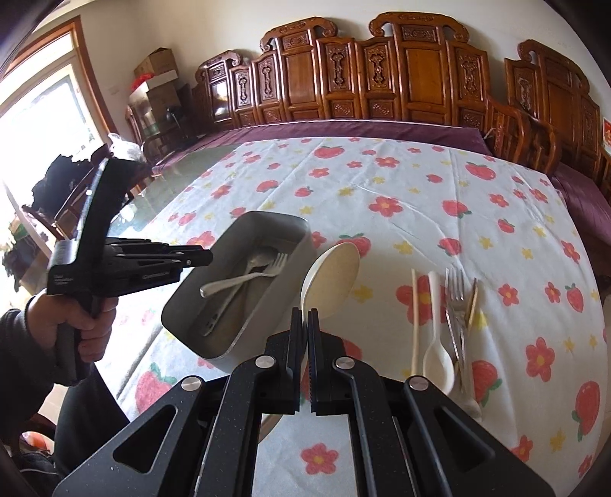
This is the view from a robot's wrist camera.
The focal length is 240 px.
I need to know: is point (404, 317) nearer the camera than point (244, 206) is? (Y/N) -> Y
I need to know: is point (234, 254) nearer the camera than point (455, 247) is? (Y/N) -> N
Range to point (294, 107), in mm? Tell me briefly. -> 1226 millimeters, roughly.
Tell me how far into the scene point (148, 152) sits, measured from the camera. Measure in mm. Tell me briefly. -> Around 1358 millimeters.
Kindly provide the distance between point (168, 95) and point (148, 152). Measure in mm. Answer in a sentence. -> I'd say 578 millimeters.
is point (168, 95) further away than 800 millimeters from cam
(Y/N) -> Y
What's the straight distance from point (455, 247) over to point (294, 107), in mm? Tell me briefly. -> About 1334 millimeters apart.
